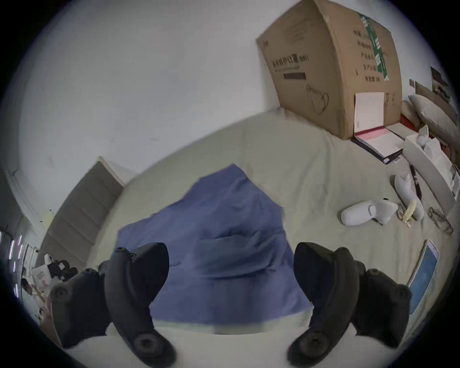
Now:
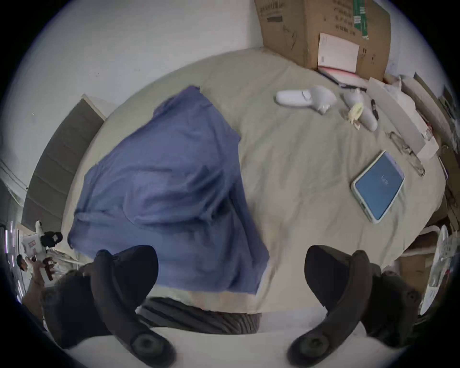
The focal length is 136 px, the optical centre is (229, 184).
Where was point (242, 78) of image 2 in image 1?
[288, 175]
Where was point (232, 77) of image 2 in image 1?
[275, 171]
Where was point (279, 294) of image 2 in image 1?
out of view
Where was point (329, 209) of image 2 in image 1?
out of view
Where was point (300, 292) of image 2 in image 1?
out of view
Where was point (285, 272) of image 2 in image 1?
out of view
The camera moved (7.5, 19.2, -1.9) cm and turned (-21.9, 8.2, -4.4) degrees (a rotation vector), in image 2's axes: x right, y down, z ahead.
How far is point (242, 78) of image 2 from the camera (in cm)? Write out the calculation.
Match in image 1: (288, 175)
Lens distortion: too large to triangulate
Depth ≈ 34.9 cm
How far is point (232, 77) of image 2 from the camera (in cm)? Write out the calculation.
Match in image 1: (275, 171)
Lens distortion: too large to triangulate
Depth ≈ 36.9 cm
